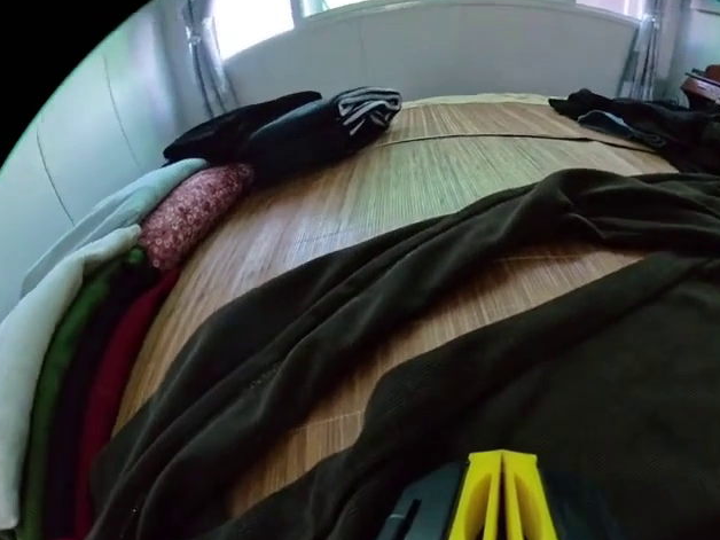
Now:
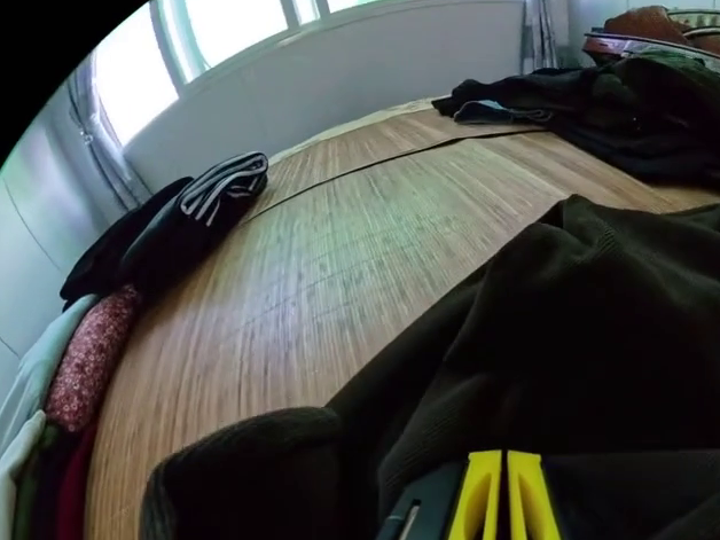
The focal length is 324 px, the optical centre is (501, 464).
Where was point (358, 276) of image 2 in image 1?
hidden
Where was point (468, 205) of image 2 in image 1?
hidden
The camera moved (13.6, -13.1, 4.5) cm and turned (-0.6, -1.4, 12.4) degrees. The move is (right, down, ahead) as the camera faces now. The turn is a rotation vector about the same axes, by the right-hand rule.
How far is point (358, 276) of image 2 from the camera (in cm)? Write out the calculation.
Match in image 1: hidden, so can't triangulate
Depth by eye ≈ 28.4 cm
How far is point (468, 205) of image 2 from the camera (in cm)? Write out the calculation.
Match in image 1: hidden, so can't triangulate
Depth by eye ≈ 32.8 cm
